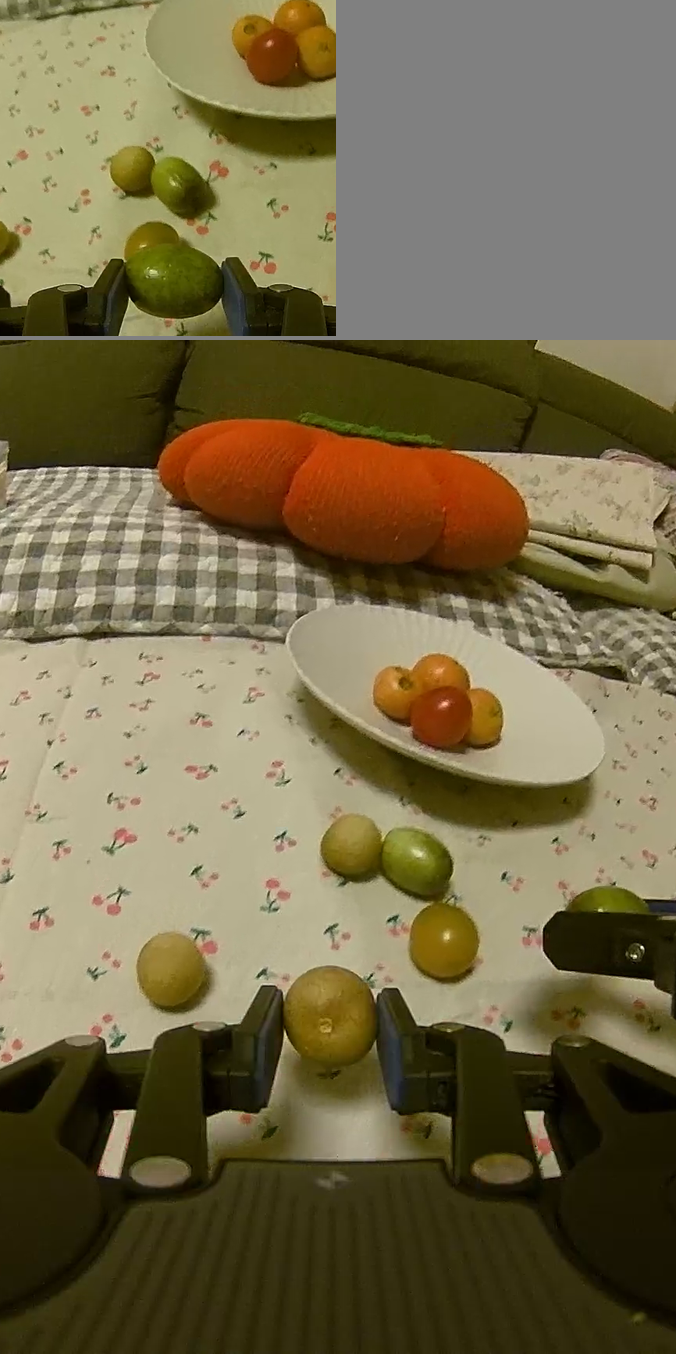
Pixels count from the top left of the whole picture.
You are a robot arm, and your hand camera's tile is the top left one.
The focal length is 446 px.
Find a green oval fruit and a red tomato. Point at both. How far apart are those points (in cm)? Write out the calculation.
Green oval fruit: pixel (175, 279), depth ~ 12.6 cm
Red tomato: pixel (272, 56), depth ~ 28.1 cm
Gap across the image ~ 12.1 cm
Depth gap = 28.1 - 12.6 = 15.5 cm
Straight-line distance = sqrt(gap across the image**2 + depth gap**2) = sqrt(12.1**2 + 15.5**2) = 19.7 cm
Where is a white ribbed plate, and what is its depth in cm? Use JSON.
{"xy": [205, 49], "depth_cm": 32.2}
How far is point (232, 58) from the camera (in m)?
0.324
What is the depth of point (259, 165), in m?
0.260
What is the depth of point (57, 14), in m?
0.470
